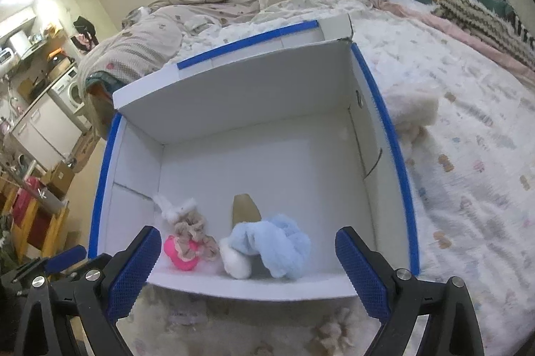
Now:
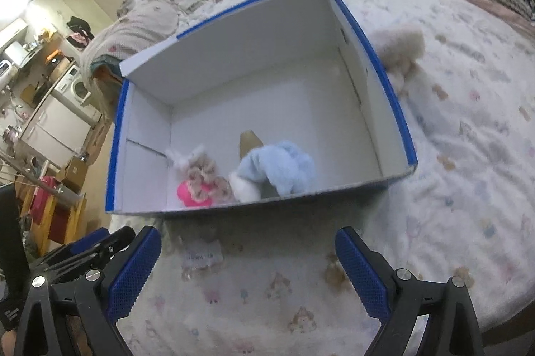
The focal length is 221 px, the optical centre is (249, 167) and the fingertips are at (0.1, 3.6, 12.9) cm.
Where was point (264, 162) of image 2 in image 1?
[260, 242]
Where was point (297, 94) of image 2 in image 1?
[300, 156]
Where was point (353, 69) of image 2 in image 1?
[362, 135]
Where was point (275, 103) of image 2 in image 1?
[275, 163]
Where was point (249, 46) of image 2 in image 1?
[255, 97]
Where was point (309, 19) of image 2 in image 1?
[324, 75]
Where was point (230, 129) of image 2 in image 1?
[223, 184]
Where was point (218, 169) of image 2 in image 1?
[208, 227]
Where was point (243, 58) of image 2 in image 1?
[247, 108]
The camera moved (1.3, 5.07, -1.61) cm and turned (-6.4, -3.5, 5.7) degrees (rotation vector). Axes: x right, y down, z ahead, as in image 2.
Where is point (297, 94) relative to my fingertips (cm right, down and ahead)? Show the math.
Same point in image 1: (300, 156)
Lens distortion: too large to triangulate
Depth ≈ 29.9 cm
Right of the camera ≈ 6.8 cm
Down from the camera ≈ -10.4 cm
From the fingertips = (right, down, depth) − fingertips = (6.8, -10.4, 29.9) − (0.1, 3.6, 12.9) = (6.7, -14.0, 17.0) cm
Would closing now pinch that exact spot? no
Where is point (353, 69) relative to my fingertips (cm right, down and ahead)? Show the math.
Same point in image 1: (362, 135)
Lens distortion: too large to triangulate
Depth ≈ 24.7 cm
Right of the camera ≈ 13.6 cm
Down from the camera ≈ -12.9 cm
From the fingertips = (right, down, depth) − fingertips = (13.6, -12.9, 24.7) − (0.1, 3.6, 12.9) = (13.5, -16.5, 11.8) cm
Would closing now pinch that exact spot? no
